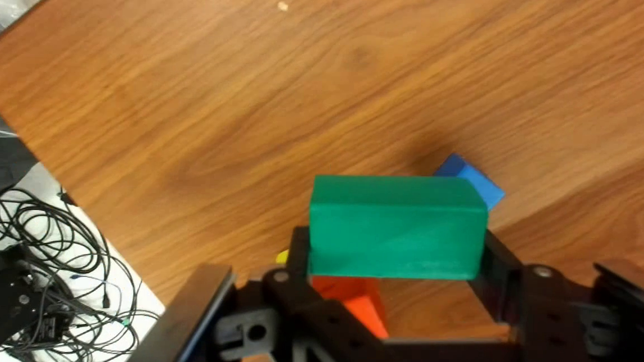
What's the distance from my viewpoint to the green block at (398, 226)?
Its depth is about 14.3 cm.
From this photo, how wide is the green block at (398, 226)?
Approximately 3.8 cm.
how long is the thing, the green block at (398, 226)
Roughly 6.0 cm at its longest.
